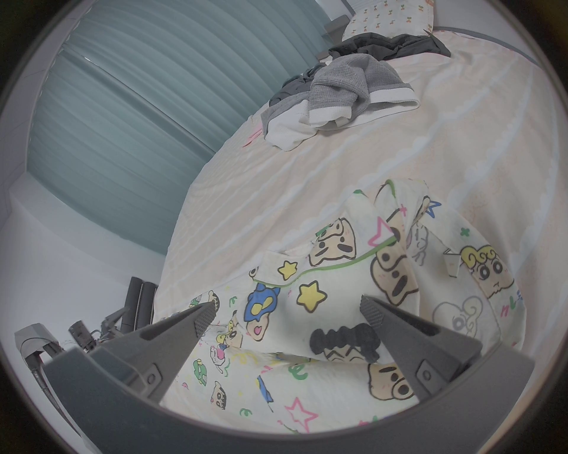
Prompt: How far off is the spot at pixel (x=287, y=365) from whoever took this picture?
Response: 9.5 centimetres

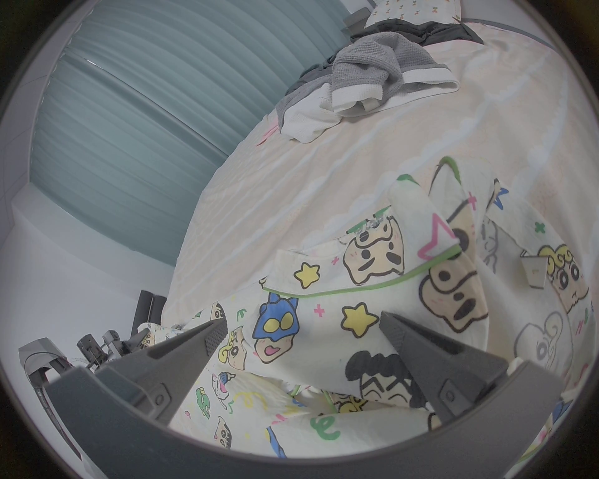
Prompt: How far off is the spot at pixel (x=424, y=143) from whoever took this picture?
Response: 11.3 centimetres

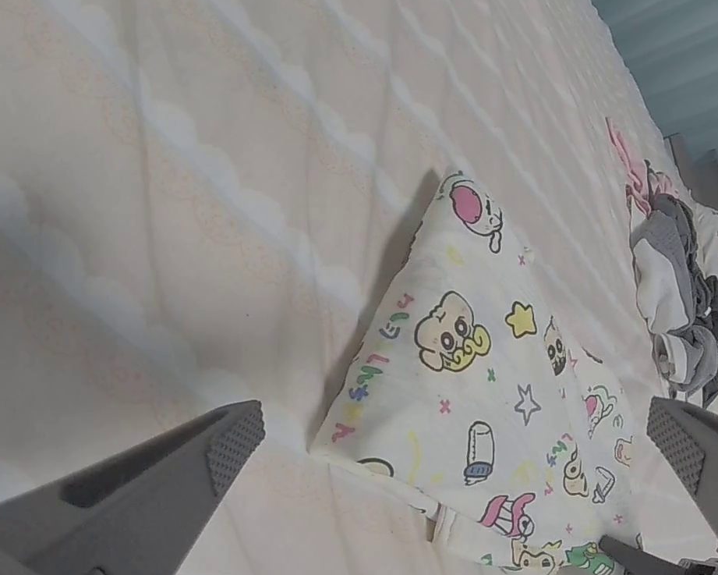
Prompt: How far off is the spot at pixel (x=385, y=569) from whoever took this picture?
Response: 19.9 centimetres

